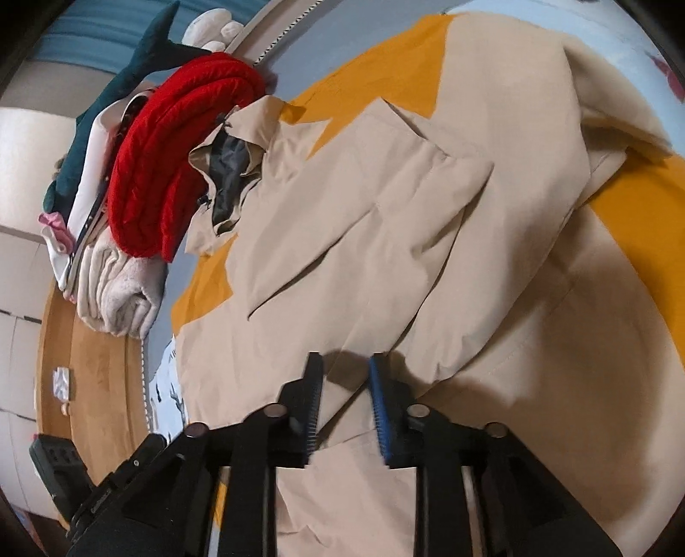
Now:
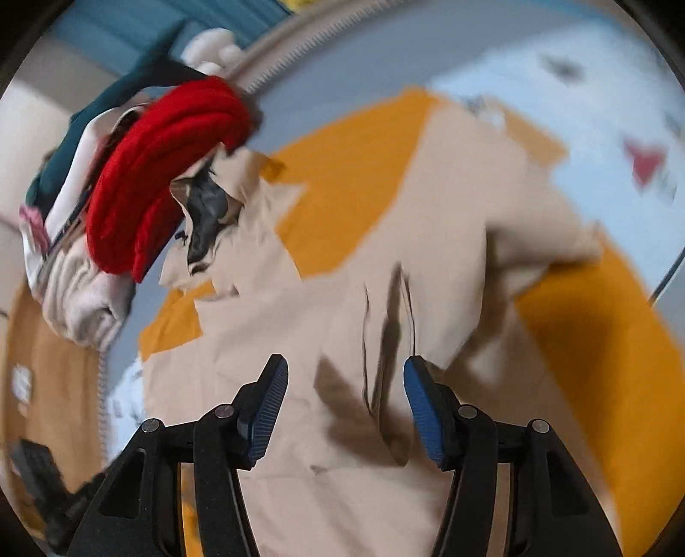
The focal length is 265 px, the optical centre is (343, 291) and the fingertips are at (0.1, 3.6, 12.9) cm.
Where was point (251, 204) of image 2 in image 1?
[273, 147]
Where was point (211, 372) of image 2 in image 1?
[244, 333]
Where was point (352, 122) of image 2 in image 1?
[370, 52]
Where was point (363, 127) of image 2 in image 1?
[383, 54]
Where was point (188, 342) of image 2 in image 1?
[218, 305]
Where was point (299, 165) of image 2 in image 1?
[320, 103]
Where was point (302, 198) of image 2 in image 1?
[327, 129]
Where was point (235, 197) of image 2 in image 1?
[255, 142]
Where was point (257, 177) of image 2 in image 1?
[277, 121]
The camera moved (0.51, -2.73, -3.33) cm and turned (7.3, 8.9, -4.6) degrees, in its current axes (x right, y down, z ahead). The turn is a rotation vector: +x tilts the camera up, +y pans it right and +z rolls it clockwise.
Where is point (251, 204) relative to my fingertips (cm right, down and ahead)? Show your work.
Match in image 1: (273, 147)
Lens distortion: too large to triangulate
Estimated depth ≈ 28.3 cm
Right of the camera ≈ -10.7 cm
Down from the camera ≈ -10.1 cm
From the fingertips = (right, down, depth) - fingertips = (-10.7, -10.1, 28.3) - (0.1, 3.6, 12.9) = (-10.8, -13.7, 15.4) cm
Between the fingers? no
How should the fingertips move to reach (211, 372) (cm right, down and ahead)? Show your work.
Match in image 1: (244, 333)
Lens distortion: too large to triangulate
Estimated depth ≈ 25.0 cm
Right of the camera ≈ -14.1 cm
Down from the camera ≈ 8.8 cm
From the fingertips = (right, down, depth) - fingertips = (-14.1, 8.8, 25.0) - (0.1, 3.6, 12.9) = (-14.2, 5.2, 12.1) cm
Between the fingers? no
